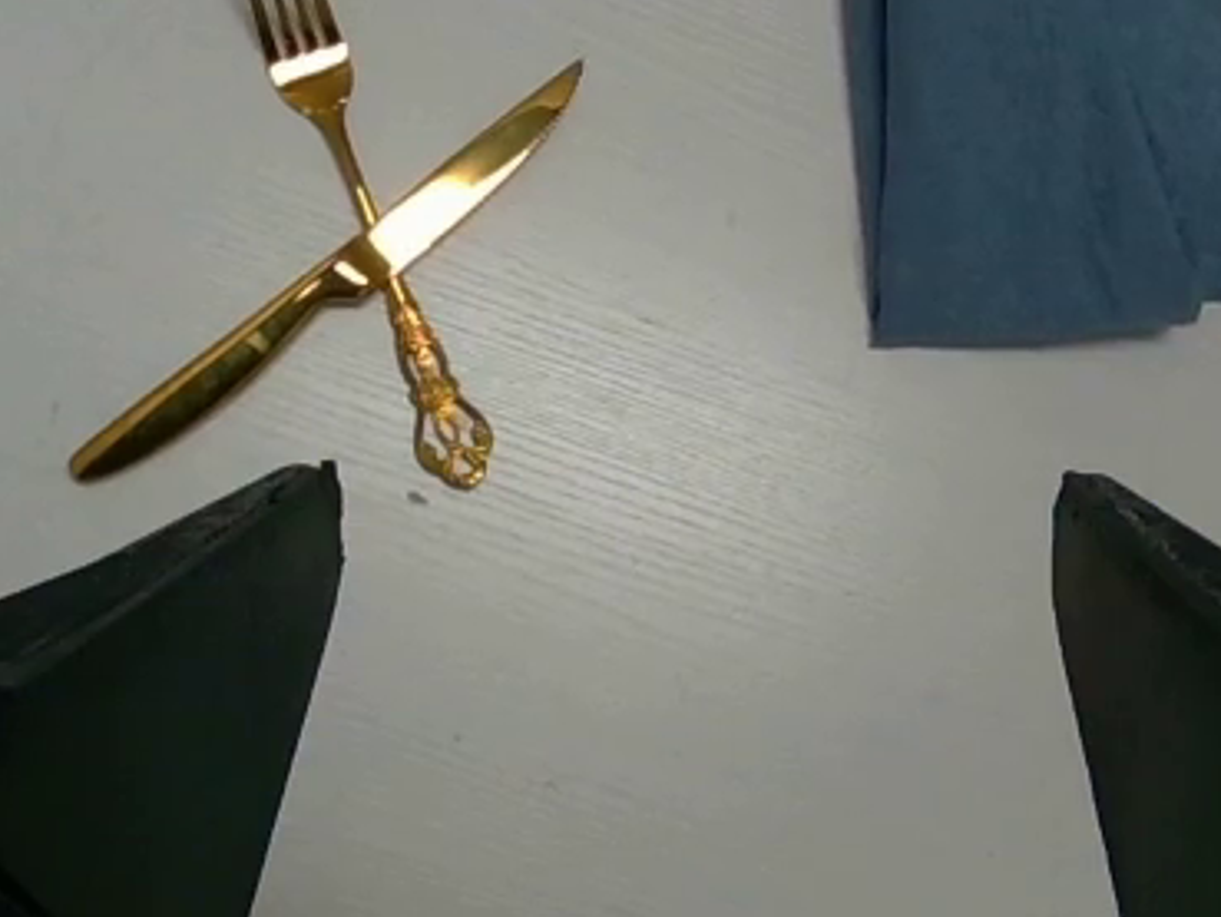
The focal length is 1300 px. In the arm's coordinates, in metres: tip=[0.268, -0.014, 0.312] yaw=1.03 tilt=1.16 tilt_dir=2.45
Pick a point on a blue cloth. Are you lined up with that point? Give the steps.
Blue cloth: at (1050, 44)
Spot straight below the gripper: (416, 619)
Offset right in the image ≈ 0.221 m
Offset up in the image ≈ 0.222 m
Image right, in the arm's axes = (cos(yaw), sin(yaw)) = (cos(1.03), sin(1.03)) = (0.515, 0.857)
Image up, in the arm's axes = (-sin(yaw), cos(yaw)) = (-0.857, 0.515)
Move = offset right × image right + offset up × image up = 0.221 × (0.515, 0.857) + 0.222 × (-0.857, 0.515) = (-0.076, 0.304) m
Target = tip + move = (0.268, -0.014) + (-0.076, 0.304) = (0.192, 0.290) m
Length of the move = √((-0.076)² + 0.304²) = 0.313 m
Lined up (within 0.02 m)? 0.313 ≥ 0.02, so no
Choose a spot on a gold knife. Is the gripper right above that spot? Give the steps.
Gold knife: at (454, 190)
Spot straight below the gripper: (416, 619)
Offset right in the image ≈ 0.002 m
Offset up in the image ≈ 0.146 m
Image right, in the arm's axes = (cos(yaw), sin(yaw)) = (cos(1.03), sin(1.03)) = (0.515, 0.857)
Image up, in the arm's axes = (-sin(yaw), cos(yaw)) = (-0.857, 0.515)
Move = offset right × image right + offset up × image up = 0.002 × (0.515, 0.857) + 0.146 × (-0.857, 0.515) = (-0.124, 0.077) m
Target = tip + move = (0.268, -0.014) + (-0.124, 0.077) = (0.144, 0.063) m
Length of the move = √((-0.124)² + 0.077²) = 0.146 m
Lined up (within 0.02 m)? 0.146 ≥ 0.02, so no
